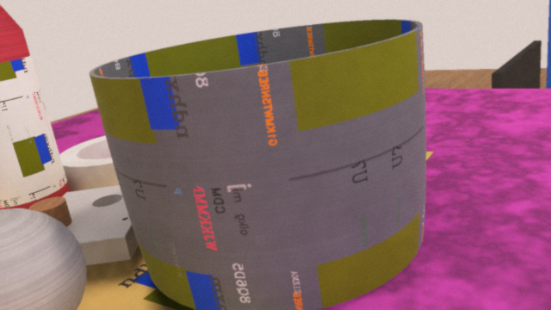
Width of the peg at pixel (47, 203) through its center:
0.9 inches
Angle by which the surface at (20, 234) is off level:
37°
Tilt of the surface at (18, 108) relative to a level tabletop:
90°
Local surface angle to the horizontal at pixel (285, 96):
90°
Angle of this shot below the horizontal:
18°
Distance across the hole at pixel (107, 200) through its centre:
0.9 inches
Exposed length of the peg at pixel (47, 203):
0.6 inches
